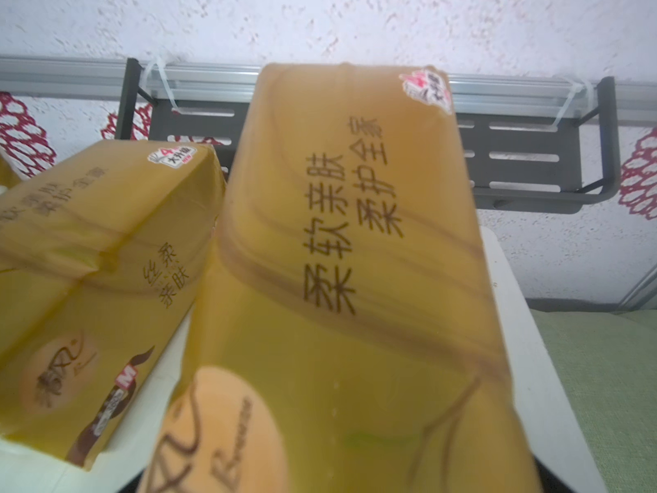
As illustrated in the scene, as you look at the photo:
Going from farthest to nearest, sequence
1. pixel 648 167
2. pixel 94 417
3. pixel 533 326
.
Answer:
1. pixel 648 167
2. pixel 533 326
3. pixel 94 417

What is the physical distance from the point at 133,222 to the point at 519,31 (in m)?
0.37

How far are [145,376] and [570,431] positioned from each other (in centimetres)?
21.5

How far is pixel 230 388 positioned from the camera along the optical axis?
5.4 centimetres

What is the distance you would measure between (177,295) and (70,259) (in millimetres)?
56

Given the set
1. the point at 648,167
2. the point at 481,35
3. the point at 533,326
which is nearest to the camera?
the point at 533,326

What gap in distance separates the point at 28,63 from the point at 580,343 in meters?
0.79

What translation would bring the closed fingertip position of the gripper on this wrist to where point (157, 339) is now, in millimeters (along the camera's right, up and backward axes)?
(-98, 2, -61)

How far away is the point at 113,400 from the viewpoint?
13.4 centimetres

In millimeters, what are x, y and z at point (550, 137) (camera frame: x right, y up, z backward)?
(241, 110, -285)

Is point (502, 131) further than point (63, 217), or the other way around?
point (502, 131)

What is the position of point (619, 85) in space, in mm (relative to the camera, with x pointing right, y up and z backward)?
(297, 153, -263)

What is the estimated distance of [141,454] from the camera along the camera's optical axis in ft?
0.44

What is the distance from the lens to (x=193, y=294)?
18.3cm

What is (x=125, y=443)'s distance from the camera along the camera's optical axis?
137mm

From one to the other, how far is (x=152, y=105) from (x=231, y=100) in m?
0.09

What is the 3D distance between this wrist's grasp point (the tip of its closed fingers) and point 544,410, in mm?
116

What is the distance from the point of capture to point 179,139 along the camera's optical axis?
13.39 inches

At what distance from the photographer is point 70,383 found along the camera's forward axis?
4.52 inches

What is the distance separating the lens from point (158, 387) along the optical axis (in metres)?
0.15

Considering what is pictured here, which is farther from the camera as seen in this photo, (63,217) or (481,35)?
(481,35)

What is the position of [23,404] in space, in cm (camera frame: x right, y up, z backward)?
(-10.3, -5.0, -10.1)

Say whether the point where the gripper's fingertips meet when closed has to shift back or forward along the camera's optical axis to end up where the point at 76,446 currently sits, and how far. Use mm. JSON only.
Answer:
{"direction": "forward", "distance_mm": 23}

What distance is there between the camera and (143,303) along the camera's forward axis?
146mm

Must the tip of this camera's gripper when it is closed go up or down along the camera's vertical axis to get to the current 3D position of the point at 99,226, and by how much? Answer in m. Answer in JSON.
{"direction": "up", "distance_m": 0.058}

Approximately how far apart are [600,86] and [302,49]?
0.30 meters

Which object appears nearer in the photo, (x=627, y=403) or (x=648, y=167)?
(x=627, y=403)
